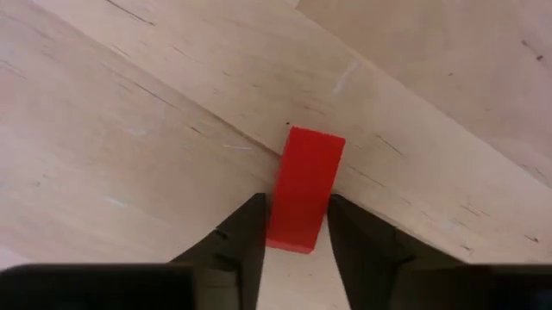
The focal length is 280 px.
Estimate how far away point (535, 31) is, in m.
0.100
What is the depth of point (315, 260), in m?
0.116
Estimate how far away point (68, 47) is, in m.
0.098
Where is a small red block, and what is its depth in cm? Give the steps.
Location: (313, 151)
Endpoints: (286, 249), (318, 132)
Span in the image = sqrt((318 - 286)^2 + (249 - 132)^2) = 121 px
Physical span: about 4.6 cm
Depth = focal length * physical span / span in the image = 280 * 4.6 / 121 = 10.6 cm
